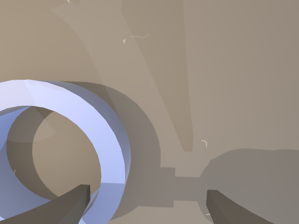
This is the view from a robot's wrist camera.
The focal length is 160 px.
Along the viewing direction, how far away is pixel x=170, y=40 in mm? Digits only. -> 102
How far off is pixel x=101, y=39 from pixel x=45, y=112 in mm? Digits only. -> 63
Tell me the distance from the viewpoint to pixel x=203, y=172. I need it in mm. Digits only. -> 116
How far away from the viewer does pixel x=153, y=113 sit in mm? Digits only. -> 109
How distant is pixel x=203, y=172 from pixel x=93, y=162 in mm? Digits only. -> 79
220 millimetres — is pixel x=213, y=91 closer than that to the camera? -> Yes
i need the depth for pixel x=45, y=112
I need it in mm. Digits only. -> 111
